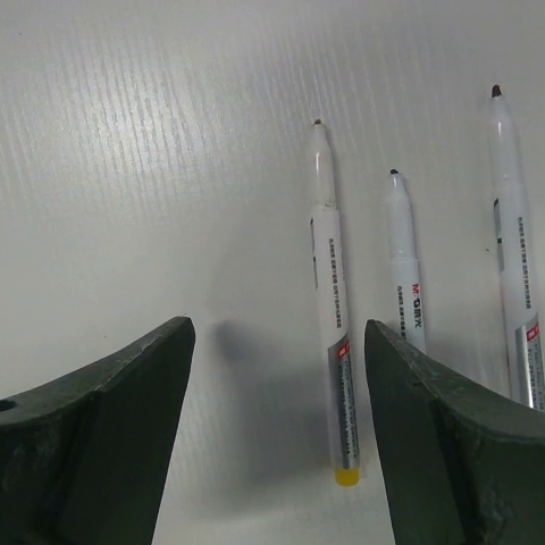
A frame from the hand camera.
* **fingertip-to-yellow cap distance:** 6.0cm.
